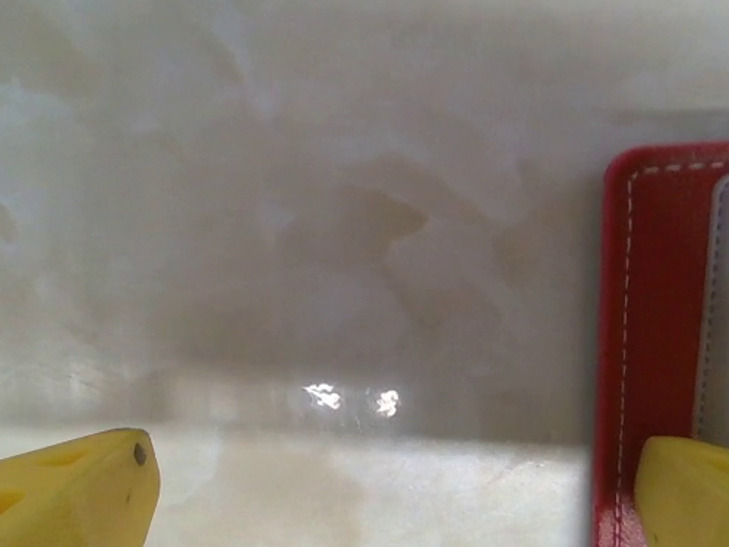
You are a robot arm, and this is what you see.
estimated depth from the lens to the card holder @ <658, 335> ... 0.089 m
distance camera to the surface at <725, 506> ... 0.070 m
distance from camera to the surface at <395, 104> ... 0.087 m
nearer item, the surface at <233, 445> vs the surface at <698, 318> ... The surface at <698, 318>
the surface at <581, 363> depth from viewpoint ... 0.096 m
